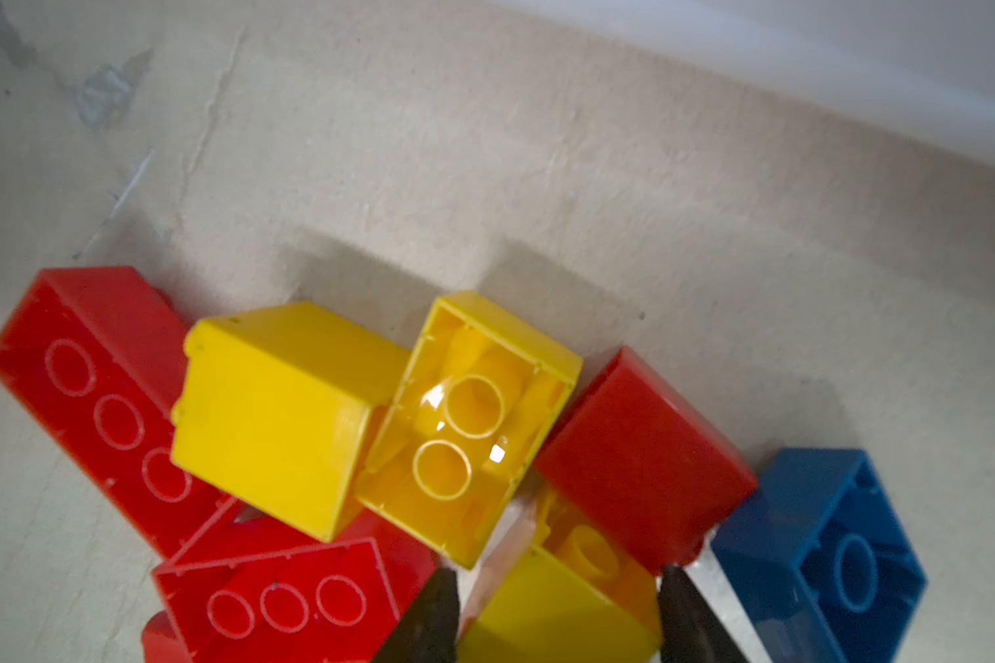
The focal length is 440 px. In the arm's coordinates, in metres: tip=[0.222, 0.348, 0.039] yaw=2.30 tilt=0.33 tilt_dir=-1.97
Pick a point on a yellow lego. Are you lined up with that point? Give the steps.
Yellow lego: pixel (293, 378)
Where the gripper would land: (555, 600)
Gap right in the image ≈ -0.051 m
Gap up in the image ≈ 0.045 m
Image right, in the arm's axes = (cos(yaw), sin(yaw)) = (cos(2.30), sin(2.30)) = (-0.666, 0.746)
Image up, in the arm's axes = (-sin(yaw), cos(yaw)) = (-0.746, -0.666)
Move = gap right * image right + gap up * image up = -0.051 * (-0.666, 0.746) + 0.045 * (-0.746, -0.666) = (0.000, -0.068) m
Target = tip + move = (0.222, 0.348) + (0.000, -0.068) = (0.222, 0.280) m
Distance to move = sqrt(0.000^2 + (-0.068)^2) = 0.068 m
Lined up (within 0.02 m)? 0.068 >= 0.02, so no
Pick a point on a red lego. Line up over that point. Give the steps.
Red lego: pixel (634, 457)
Where the gripper would land: (555, 600)
Gap right in the image ≈ 0.016 m
Gap up in the image ≈ 0.026 m
Image right, in the arm's axes = (cos(yaw), sin(yaw)) = (cos(2.30), sin(2.30)) = (-0.666, 0.746)
Image up, in the arm's axes = (-sin(yaw), cos(yaw)) = (-0.746, -0.666)
Move = gap right * image right + gap up * image up = 0.016 * (-0.666, 0.746) + 0.026 * (-0.746, -0.666) = (-0.030, -0.005) m
Target = tip + move = (0.222, 0.348) + (-0.030, -0.005) = (0.192, 0.343) m
Distance to move = sqrt((-0.030)^2 + (-0.005)^2) = 0.030 m
Lined up already (within 0.02 m)? 0.030 >= 0.02, so no
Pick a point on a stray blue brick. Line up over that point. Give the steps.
Stray blue brick: pixel (813, 550)
Where the gripper would land: (555, 600)
Gap right in the image ≈ 0.051 m
Gap up in the image ≈ 0.013 m
Image right, in the arm's axes = (cos(yaw), sin(yaw)) = (cos(2.30), sin(2.30)) = (-0.666, 0.746)
Image up, in the arm's axes = (-sin(yaw), cos(yaw)) = (-0.746, -0.666)
Move = gap right * image right + gap up * image up = 0.051 * (-0.666, 0.746) + 0.013 * (-0.746, -0.666) = (-0.044, 0.029) m
Target = tip + move = (0.222, 0.348) + (-0.044, 0.029) = (0.178, 0.377) m
Distance to move = sqrt((-0.044)^2 + 0.029^2) = 0.053 m
Lined up already (within 0.02 m)? 0.053 >= 0.02, so no
